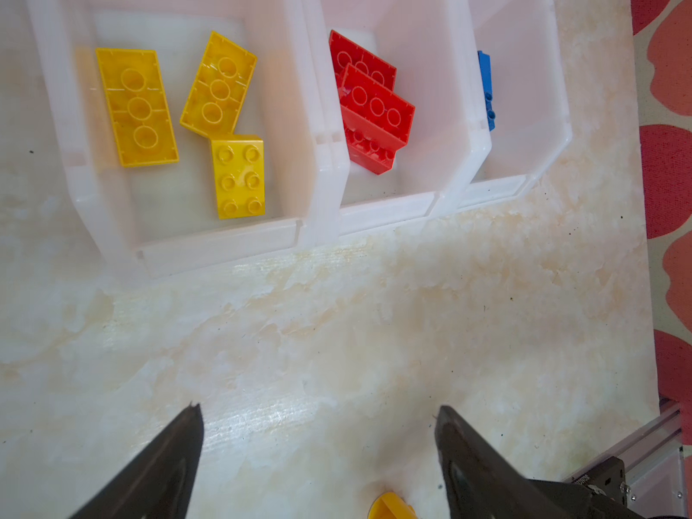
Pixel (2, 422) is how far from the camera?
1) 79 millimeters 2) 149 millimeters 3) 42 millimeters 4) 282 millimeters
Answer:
2)
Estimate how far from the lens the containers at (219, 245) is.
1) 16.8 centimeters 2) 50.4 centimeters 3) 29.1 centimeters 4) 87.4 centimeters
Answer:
1)
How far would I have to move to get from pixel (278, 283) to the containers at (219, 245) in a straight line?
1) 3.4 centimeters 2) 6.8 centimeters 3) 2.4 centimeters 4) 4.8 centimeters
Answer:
2)
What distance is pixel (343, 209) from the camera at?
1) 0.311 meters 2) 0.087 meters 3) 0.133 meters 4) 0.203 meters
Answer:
4)
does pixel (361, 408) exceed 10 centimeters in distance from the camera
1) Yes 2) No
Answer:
1)
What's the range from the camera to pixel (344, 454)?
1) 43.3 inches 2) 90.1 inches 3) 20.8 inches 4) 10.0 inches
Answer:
4)
